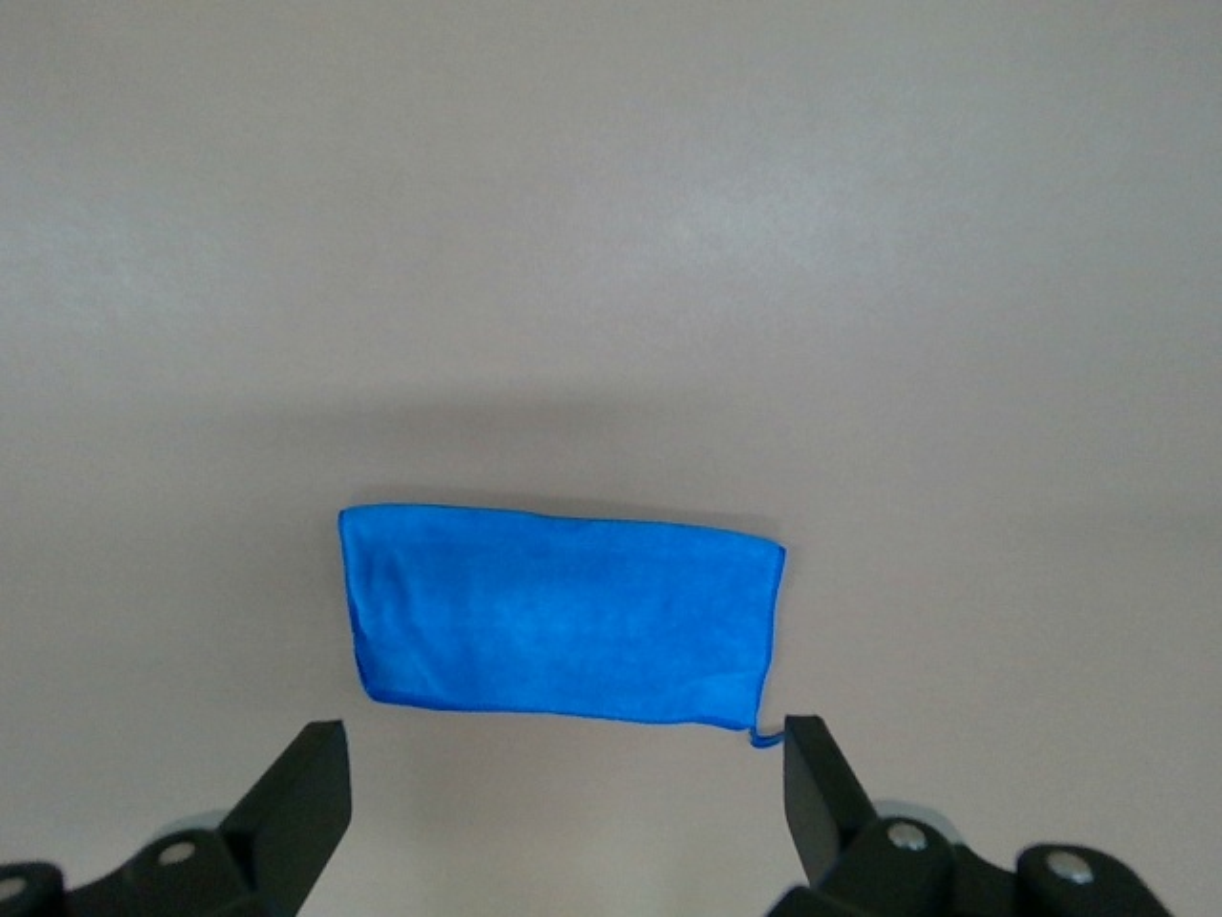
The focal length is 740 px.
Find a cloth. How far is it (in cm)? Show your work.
Pixel: (485, 610)
Edge pixels: (348, 593), (772, 641)
Apparent size = √((772 - 348)² + (641 - 593)²) = 427 px
True size ≈ 29.4 cm
Depth = focal length × true size / apparent size = 740 × 29.4 / 427 = 51.0 cm
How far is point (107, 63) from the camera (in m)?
0.449
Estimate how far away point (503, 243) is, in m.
0.462
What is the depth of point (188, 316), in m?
0.481
